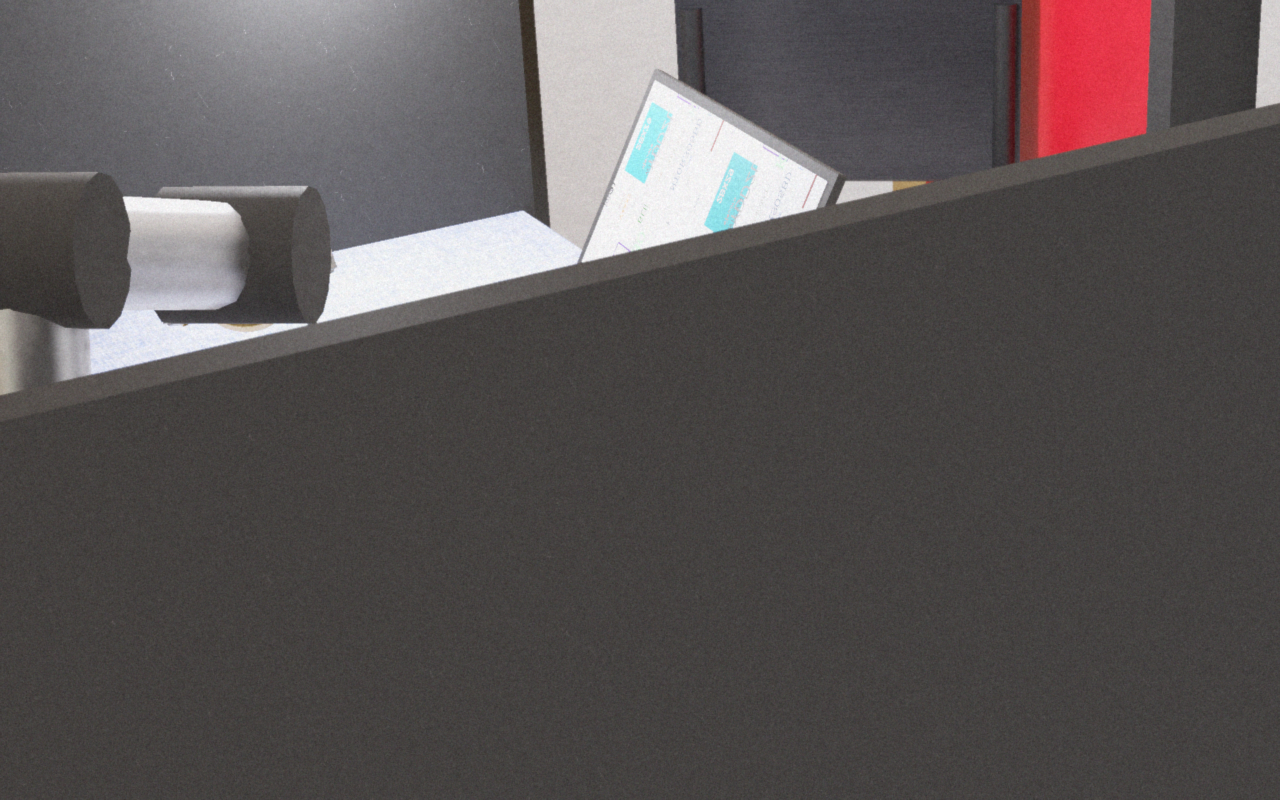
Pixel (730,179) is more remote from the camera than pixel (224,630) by 103 centimeters.
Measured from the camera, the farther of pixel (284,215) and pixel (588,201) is pixel (588,201).
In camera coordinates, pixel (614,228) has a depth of 190 centimeters.
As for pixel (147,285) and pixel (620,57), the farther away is pixel (620,57).
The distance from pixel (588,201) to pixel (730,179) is 294 centimeters.
